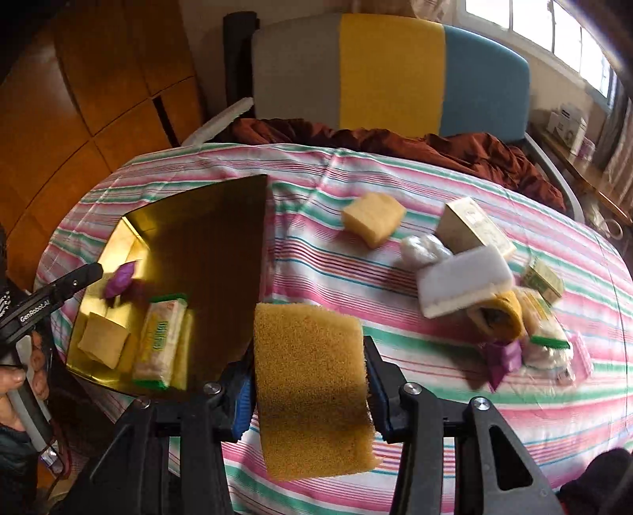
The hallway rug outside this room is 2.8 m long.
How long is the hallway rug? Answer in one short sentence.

The hallway rug is 2.8 m long.

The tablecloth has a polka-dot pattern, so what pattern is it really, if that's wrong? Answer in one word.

Striped

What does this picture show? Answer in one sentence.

A black gripper holds a yellow-brown sponge over a table with a striped cloth, where a gold box and various small packets and blocks are laid out in front of a chair.

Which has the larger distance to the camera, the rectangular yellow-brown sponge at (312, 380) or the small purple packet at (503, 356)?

the small purple packet

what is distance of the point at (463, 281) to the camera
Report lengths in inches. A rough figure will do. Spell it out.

eight inches

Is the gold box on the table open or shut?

Open at the top

